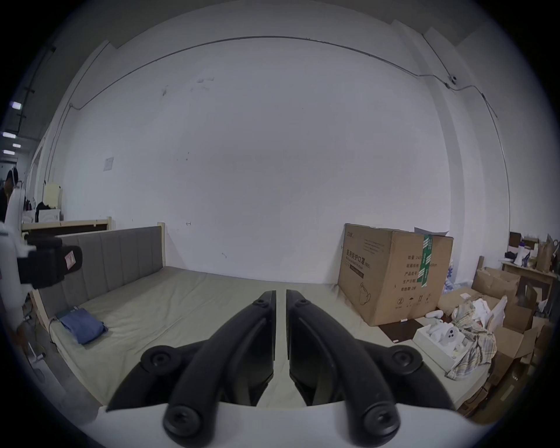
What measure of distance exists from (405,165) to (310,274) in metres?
1.329

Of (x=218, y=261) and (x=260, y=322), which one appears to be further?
(x=218, y=261)

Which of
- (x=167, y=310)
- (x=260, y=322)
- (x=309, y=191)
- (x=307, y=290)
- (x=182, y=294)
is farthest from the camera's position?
(x=309, y=191)

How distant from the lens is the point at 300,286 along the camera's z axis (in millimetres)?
1159

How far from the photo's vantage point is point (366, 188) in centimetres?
121.6

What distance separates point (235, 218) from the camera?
4.025 feet

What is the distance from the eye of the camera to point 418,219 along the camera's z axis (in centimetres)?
122.0

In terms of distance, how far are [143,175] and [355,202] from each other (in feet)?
6.356

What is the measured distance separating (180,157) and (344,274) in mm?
1637

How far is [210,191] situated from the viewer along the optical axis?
1213 mm

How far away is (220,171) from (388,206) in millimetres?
1411

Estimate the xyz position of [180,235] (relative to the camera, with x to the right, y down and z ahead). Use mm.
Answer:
(-830, 92, 1227)

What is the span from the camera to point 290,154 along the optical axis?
3.948ft

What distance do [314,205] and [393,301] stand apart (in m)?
0.844

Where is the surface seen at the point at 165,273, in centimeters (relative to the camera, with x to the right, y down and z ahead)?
(-89.0, 38.3, 105.5)

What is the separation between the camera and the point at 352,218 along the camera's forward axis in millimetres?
1232

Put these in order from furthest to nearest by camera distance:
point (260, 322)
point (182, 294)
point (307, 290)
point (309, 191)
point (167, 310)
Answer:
1. point (309, 191)
2. point (307, 290)
3. point (182, 294)
4. point (167, 310)
5. point (260, 322)

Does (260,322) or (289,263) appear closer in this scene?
(260,322)

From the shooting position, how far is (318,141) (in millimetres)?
1196

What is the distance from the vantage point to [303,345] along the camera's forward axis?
0.231 feet

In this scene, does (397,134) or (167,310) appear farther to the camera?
(397,134)

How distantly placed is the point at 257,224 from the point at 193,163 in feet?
2.441

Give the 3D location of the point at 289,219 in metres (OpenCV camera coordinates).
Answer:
(0.071, -0.039, 1.231)
